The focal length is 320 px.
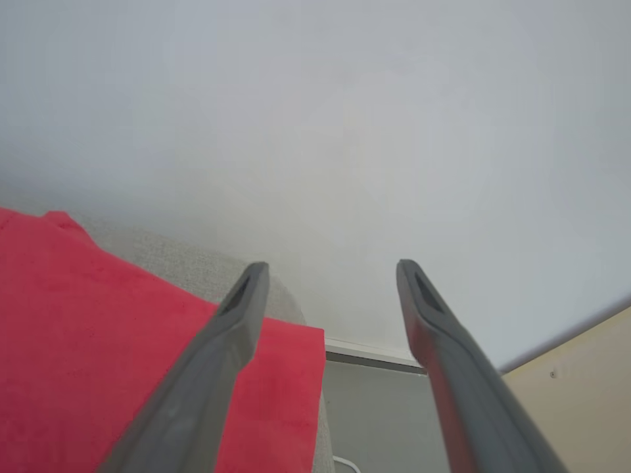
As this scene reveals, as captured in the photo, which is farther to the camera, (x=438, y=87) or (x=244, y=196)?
(x=244, y=196)

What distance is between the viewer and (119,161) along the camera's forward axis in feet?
1.036

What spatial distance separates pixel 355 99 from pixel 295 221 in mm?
142

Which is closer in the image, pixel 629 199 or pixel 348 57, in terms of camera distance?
pixel 348 57

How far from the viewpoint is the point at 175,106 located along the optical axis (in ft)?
0.958

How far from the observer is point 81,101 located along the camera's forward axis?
284 mm

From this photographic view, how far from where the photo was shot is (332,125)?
312 mm

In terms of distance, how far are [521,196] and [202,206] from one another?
374 millimetres

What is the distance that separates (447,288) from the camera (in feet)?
1.535

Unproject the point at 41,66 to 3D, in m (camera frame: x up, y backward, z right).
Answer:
(0.131, -0.266, -0.211)

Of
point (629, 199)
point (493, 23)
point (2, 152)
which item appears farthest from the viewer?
point (629, 199)

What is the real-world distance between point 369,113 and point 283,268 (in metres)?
0.209

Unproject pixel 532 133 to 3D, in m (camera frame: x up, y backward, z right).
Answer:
(0.112, -0.334, 0.235)

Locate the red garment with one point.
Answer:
[54, 328]

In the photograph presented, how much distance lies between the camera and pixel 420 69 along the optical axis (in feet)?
0.951

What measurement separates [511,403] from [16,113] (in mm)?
388

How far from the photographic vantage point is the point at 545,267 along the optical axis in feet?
1.515

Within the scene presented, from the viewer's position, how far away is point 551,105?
318 mm
